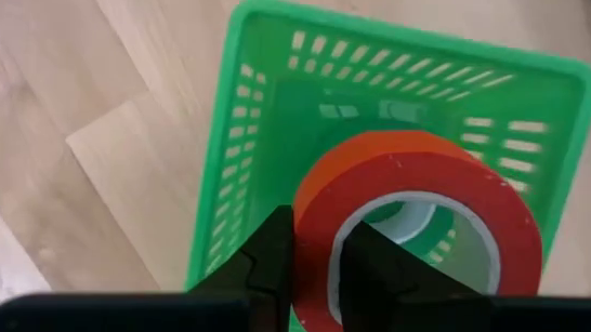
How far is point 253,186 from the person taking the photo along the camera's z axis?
0.530 ft

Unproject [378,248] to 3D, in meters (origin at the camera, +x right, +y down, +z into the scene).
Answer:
(0.018, 0.018, 0.077)

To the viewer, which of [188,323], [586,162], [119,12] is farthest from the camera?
[586,162]

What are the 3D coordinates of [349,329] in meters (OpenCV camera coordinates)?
(0.013, 0.040, 0.085)

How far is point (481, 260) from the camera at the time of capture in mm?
95

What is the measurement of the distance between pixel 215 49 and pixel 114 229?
0.10 metres

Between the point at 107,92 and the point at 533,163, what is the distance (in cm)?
17.8

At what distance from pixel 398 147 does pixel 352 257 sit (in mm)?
29

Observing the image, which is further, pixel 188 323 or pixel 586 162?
pixel 586 162

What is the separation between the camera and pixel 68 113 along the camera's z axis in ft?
0.51

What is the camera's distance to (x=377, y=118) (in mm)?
157

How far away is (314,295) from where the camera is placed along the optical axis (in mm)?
91

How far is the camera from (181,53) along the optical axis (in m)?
0.15

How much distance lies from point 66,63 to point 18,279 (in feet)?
0.36

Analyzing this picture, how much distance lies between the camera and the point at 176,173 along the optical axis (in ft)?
0.53

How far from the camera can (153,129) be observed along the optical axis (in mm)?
159

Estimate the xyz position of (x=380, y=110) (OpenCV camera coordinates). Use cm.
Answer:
(3.7, -2.4, 15.7)

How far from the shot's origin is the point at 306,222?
0.09m

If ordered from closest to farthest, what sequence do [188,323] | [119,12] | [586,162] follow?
[188,323] < [119,12] < [586,162]

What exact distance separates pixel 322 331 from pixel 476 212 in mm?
50

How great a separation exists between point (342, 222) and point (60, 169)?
0.470ft

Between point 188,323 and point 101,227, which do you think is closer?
point 188,323
